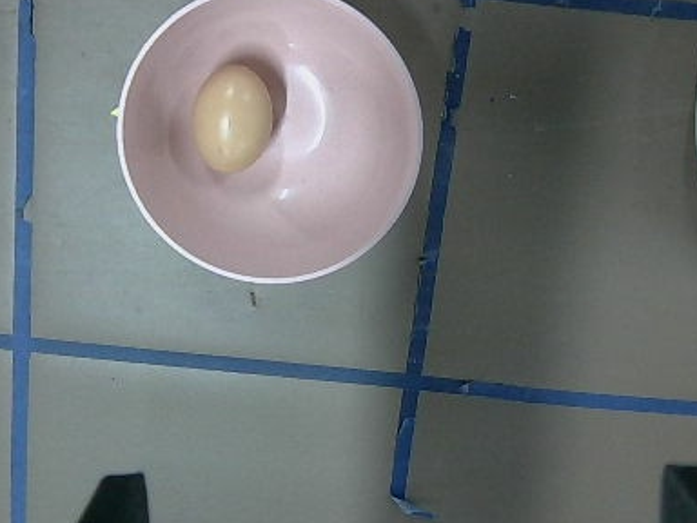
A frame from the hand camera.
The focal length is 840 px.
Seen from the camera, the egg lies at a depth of 17.3 inches.
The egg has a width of 1.8 inches.
